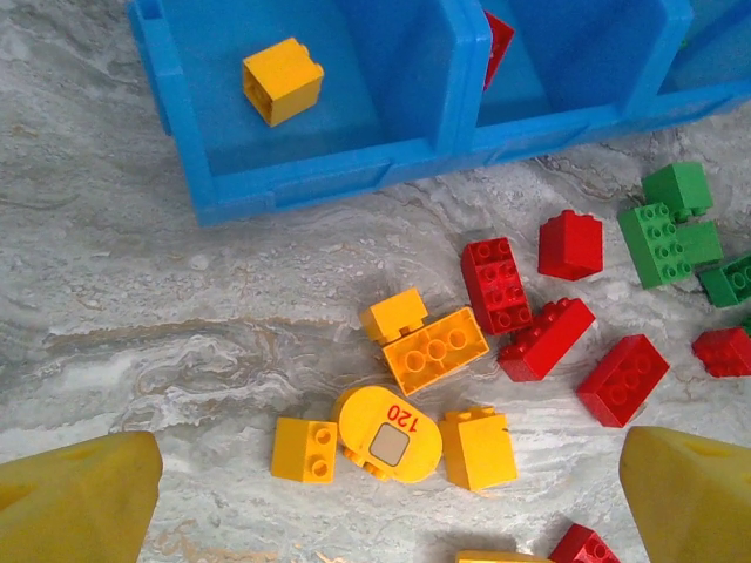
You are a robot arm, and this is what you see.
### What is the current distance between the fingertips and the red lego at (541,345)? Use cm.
22.5 centimetres

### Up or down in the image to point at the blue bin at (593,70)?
up

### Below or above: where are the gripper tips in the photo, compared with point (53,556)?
above

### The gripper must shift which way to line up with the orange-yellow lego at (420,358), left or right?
right

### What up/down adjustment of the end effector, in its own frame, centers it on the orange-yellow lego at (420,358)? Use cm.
down: 9.2 centimetres

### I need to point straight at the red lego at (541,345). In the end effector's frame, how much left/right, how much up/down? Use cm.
right: 9.9 centimetres, then down: 9.1 centimetres

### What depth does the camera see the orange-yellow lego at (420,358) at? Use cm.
28.2 centimetres

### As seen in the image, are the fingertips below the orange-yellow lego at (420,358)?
yes

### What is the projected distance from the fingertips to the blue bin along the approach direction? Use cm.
29.7 centimetres

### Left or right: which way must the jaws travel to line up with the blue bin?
right

